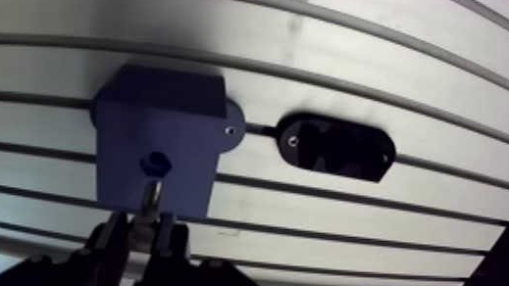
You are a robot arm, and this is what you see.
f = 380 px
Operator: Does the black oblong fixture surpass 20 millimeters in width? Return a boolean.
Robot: true
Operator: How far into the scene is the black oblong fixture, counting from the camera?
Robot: about 280 millimeters
